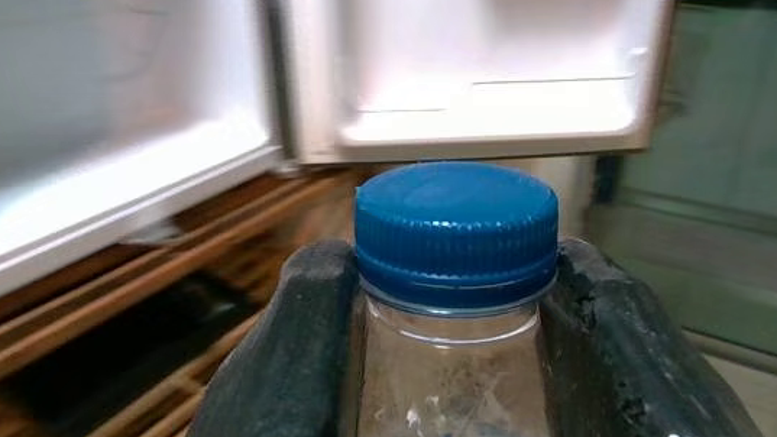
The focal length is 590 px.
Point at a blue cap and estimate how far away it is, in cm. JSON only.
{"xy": [457, 232], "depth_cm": 7.2}
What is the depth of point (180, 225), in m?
0.54
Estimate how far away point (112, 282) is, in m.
0.47
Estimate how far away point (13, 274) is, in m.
0.44
